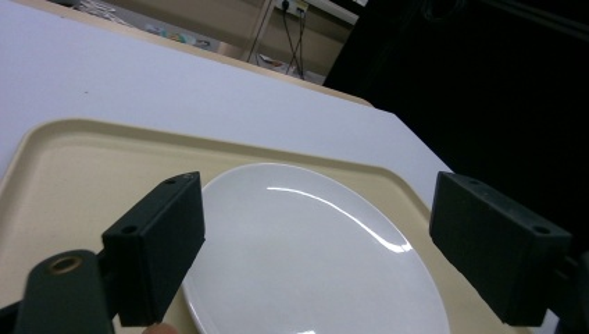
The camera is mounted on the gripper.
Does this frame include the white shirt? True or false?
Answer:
false
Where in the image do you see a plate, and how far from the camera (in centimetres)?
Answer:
column 306, row 244, 25.5 centimetres
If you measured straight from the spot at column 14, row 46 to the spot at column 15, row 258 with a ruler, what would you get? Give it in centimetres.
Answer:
23.4 centimetres
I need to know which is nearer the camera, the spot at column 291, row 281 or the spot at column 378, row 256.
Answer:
the spot at column 291, row 281
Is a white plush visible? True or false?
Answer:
false
